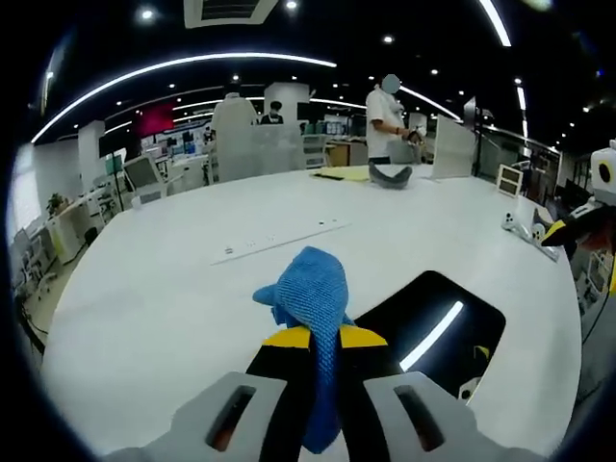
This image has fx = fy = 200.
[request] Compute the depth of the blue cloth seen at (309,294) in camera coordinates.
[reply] around 4.6 inches
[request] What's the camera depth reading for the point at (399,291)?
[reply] around 9.7 inches
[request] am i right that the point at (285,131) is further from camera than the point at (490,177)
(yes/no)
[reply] no
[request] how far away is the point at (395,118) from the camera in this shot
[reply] around 53.5 inches
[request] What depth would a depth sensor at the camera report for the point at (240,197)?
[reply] around 23.9 inches
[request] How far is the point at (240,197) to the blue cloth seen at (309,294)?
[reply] around 22.5 inches
